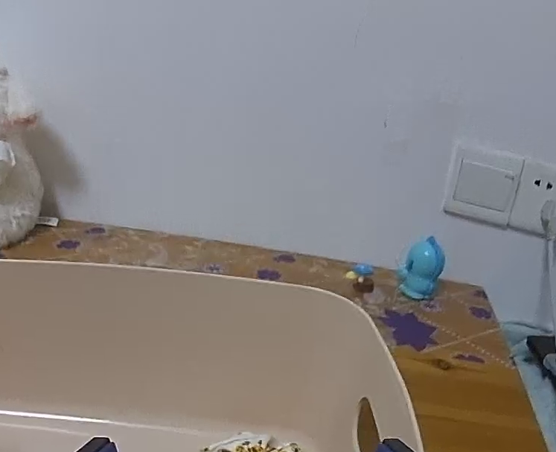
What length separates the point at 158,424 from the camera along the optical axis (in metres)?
0.354

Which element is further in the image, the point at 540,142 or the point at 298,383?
the point at 540,142

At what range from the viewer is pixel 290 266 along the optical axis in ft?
2.170

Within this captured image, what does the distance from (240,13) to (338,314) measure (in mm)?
429

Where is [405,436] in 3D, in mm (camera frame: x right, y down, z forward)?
(54, 87, 216)

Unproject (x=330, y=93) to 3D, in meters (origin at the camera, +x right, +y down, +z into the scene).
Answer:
(0.062, -0.156, 0.637)

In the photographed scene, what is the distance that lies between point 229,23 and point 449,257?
39.2 centimetres

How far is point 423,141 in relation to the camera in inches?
25.25

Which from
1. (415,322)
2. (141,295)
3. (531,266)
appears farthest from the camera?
(531,266)

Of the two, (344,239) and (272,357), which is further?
(344,239)

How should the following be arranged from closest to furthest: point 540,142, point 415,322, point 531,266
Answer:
1. point 415,322
2. point 540,142
3. point 531,266

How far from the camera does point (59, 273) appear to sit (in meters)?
0.326

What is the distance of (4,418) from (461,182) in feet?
1.803

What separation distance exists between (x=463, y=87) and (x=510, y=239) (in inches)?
7.89

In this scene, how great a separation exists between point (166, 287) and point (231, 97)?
0.374 m

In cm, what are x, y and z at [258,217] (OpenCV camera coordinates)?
(-2.4, -1.1, 69.9)

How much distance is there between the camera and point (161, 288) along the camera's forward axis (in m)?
0.332

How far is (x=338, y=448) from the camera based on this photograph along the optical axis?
309 millimetres

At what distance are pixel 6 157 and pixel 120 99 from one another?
159mm

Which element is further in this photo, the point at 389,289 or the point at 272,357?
the point at 389,289

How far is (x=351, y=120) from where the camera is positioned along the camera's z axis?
64.4 centimetres

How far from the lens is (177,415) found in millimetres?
355

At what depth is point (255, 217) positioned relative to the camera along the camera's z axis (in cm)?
69.9
